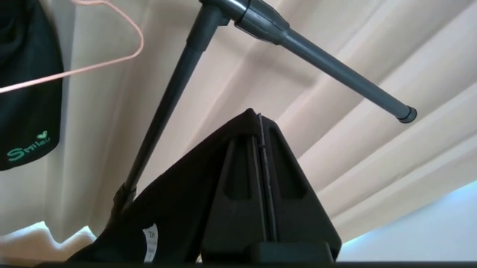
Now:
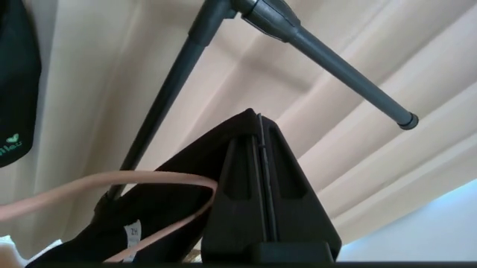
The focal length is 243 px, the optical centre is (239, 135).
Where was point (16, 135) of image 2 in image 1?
[45, 131]
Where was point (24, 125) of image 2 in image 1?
[51, 122]
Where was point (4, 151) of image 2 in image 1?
[35, 146]
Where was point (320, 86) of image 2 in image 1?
[324, 81]
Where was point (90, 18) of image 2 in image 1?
[104, 24]
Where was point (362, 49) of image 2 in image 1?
[367, 42]
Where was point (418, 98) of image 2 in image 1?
[428, 89]
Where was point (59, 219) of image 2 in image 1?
[86, 206]
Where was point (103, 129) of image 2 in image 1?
[120, 124]
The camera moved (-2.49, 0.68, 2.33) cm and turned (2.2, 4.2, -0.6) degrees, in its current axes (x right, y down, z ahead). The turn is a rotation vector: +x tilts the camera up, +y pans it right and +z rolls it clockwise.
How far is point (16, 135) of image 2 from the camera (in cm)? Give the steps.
Match in image 1: (45, 131)
Lens distortion: too large to triangulate
Depth ≈ 49.2 cm
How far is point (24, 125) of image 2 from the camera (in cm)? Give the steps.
Match in image 1: (51, 122)
Lens distortion: small
Corrected for the turn = (51, 122) rotated by (-2.2, -4.2, 0.6) degrees = (21, 129)
Disparity in y = 129 − 125 = 4 px, too small to triangulate
Depth ≈ 49.2 cm
